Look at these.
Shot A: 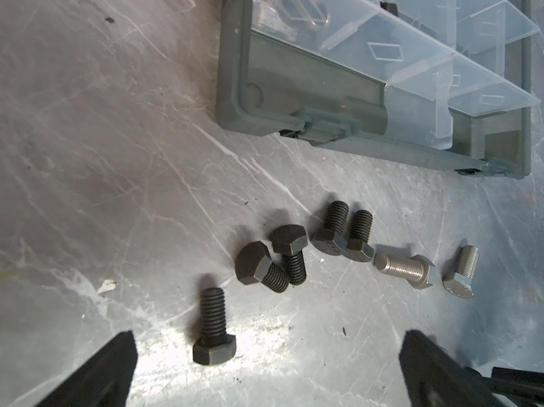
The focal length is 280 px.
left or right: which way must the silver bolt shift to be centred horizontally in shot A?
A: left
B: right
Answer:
A: left
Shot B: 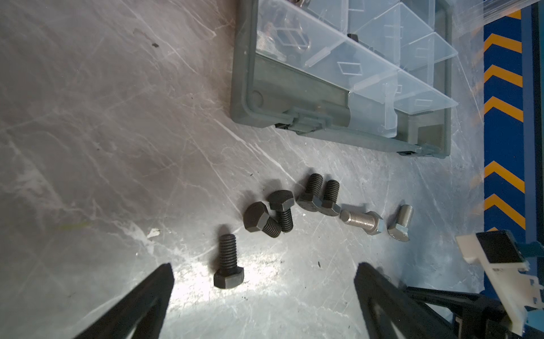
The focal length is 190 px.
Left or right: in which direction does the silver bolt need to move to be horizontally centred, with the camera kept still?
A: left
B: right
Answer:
A: left
